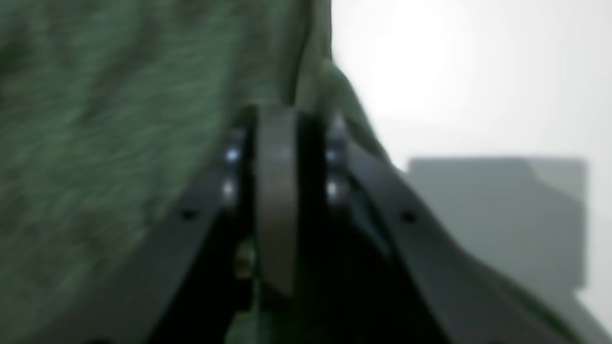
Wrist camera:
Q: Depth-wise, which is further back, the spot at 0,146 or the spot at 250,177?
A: The spot at 0,146.
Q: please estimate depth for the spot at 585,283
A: 11.2 cm.
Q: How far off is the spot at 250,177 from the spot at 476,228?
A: 5.8 cm.
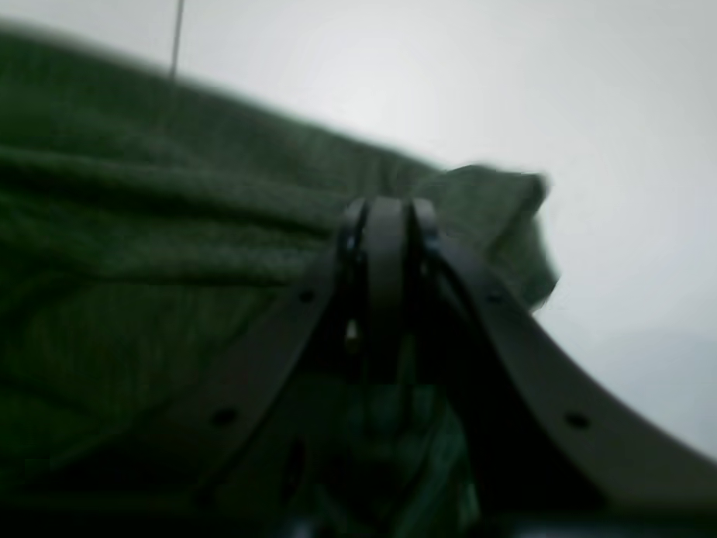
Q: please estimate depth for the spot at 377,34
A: 15.2 cm.
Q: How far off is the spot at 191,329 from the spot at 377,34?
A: 12.2 cm.
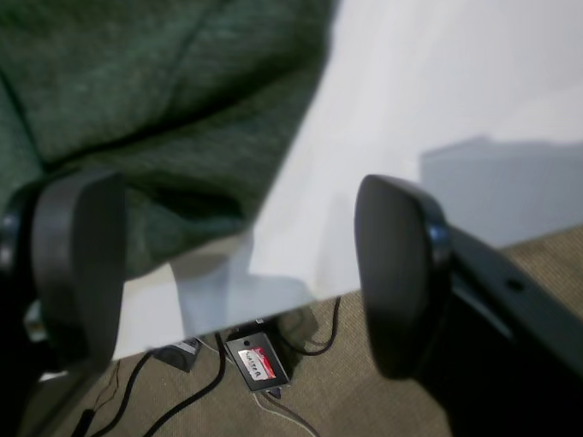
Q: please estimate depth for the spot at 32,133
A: 13.3 cm.
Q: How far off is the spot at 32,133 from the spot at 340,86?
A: 9.0 cm.
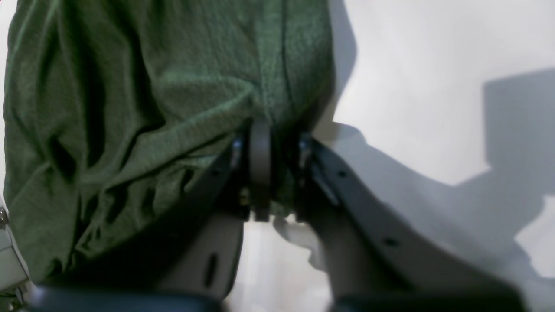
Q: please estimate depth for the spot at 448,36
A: 8.1 cm.
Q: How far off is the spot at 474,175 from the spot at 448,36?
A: 5.0 cm.
